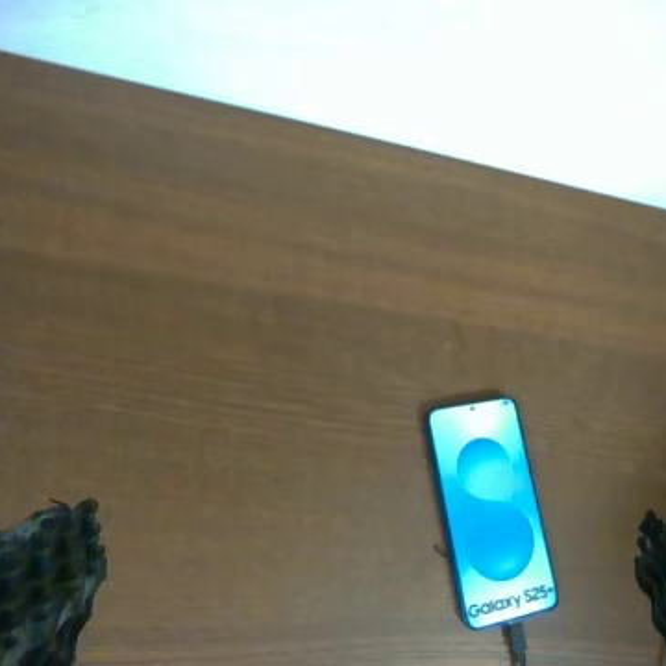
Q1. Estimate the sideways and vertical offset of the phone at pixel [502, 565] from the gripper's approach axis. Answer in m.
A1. You'd move 0.087 m to the right and 0.271 m down.

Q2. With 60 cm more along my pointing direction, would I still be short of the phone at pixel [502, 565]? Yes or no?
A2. no

